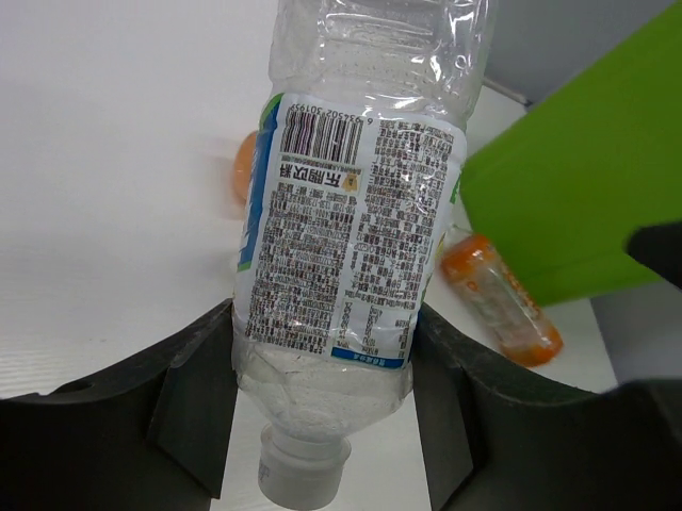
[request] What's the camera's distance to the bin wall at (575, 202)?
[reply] 46.9 cm
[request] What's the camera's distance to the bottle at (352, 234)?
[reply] 11.0 cm
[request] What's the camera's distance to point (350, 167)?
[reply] 10.8 cm
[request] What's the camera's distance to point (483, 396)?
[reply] 6.8 cm
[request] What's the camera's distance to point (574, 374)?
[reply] 61.2 cm
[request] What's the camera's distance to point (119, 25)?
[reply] 38.0 cm
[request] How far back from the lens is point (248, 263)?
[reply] 11.6 cm
